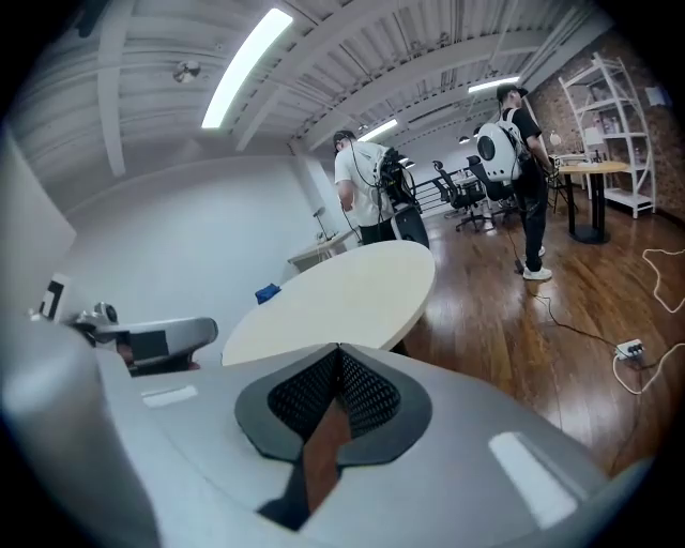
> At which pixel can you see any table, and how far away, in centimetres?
x=348, y=291, 54 cm
